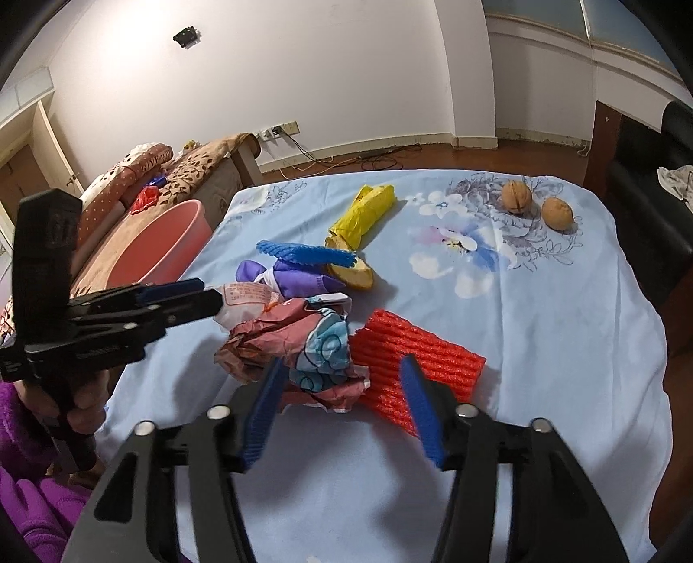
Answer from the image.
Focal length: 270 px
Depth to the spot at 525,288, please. 18.3 cm
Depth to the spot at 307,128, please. 151.2 cm
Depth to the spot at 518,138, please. 138.2 cm
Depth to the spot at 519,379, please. 14.3 cm
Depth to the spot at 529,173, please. 112.7 cm
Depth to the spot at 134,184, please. 63.4 cm
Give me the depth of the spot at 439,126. 139.5 cm
